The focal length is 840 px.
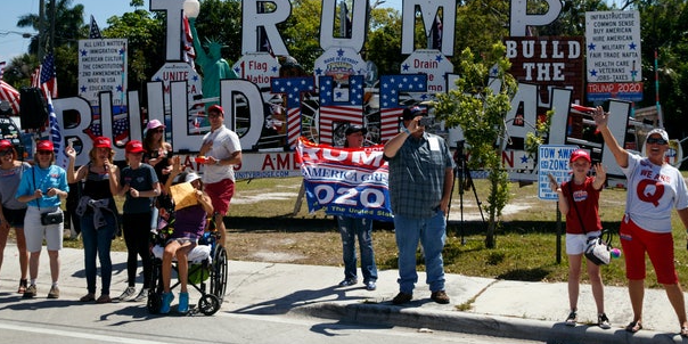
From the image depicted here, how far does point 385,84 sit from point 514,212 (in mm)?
3787

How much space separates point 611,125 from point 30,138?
1249cm

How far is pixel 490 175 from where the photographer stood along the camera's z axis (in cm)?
1127

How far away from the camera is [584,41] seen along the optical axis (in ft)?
53.9

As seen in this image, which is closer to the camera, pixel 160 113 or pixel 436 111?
pixel 436 111

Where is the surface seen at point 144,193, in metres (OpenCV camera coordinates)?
(-2.06, 0.22, 8.69)

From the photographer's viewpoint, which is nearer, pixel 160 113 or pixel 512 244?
pixel 512 244

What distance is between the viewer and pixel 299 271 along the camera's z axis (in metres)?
10.2

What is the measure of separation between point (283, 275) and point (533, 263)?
3.00 metres

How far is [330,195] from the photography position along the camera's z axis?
383 inches

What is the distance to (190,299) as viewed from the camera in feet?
30.1

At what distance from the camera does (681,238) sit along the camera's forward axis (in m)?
12.1

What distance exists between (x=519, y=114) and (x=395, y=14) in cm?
4391

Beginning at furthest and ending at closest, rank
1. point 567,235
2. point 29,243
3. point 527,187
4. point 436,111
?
point 527,187, point 436,111, point 29,243, point 567,235

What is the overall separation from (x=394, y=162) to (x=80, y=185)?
5.97 metres

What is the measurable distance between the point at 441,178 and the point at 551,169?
1995mm

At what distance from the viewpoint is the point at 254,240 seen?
1288cm

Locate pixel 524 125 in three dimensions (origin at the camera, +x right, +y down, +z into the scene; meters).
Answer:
(3.17, -0.81, 14.80)

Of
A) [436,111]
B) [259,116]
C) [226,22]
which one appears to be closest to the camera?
[436,111]

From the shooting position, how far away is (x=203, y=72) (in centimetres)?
1704

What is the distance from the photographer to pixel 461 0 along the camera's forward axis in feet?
140

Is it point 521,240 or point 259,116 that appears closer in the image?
point 521,240

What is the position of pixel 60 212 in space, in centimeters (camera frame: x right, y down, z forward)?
(-308, 44, 917)
